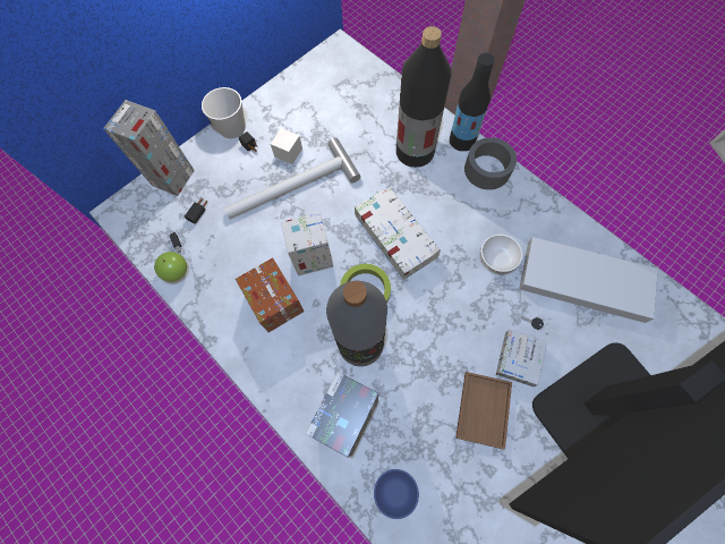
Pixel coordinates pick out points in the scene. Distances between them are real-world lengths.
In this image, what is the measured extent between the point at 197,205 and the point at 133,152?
0.513 feet

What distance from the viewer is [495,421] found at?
80.1 cm

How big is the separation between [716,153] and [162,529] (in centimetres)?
283.1

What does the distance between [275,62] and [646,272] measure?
36.64 inches

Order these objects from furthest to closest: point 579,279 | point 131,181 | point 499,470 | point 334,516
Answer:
point 334,516 > point 131,181 > point 579,279 > point 499,470

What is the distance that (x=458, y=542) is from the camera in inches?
29.02

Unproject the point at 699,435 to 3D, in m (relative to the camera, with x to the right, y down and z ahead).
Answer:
(0.342, 0.166, 0.455)

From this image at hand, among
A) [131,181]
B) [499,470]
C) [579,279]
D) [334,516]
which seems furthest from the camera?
[334,516]

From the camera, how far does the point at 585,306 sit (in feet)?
2.863

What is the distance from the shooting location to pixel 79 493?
1638 millimetres

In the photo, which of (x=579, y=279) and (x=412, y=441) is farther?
(x=579, y=279)

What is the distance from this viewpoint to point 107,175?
3.100ft

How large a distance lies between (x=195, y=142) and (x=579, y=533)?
39.81 inches

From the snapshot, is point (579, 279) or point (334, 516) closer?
point (579, 279)

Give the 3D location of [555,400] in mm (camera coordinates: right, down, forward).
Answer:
(347, 231, 804)

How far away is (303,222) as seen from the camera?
0.820m

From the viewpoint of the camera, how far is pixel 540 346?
822 millimetres

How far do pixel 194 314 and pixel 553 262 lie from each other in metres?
0.714

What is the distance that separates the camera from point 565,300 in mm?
875

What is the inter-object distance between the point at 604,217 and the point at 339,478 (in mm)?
1758

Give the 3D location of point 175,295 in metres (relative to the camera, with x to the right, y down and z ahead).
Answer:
(-0.377, 0.047, 0.902)

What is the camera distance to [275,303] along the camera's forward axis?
31.99 inches
